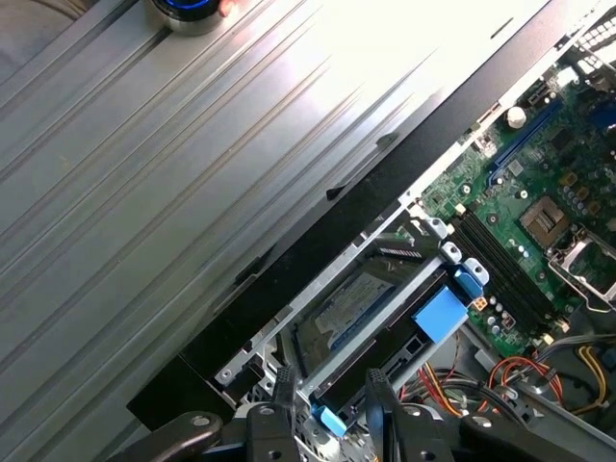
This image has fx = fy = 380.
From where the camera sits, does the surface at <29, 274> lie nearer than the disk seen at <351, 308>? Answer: No
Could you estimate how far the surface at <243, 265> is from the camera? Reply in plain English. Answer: The depth is 354 millimeters.
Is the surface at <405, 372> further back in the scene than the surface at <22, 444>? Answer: No
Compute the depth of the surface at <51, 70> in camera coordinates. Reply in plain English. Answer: I'd estimate 330 millimeters.
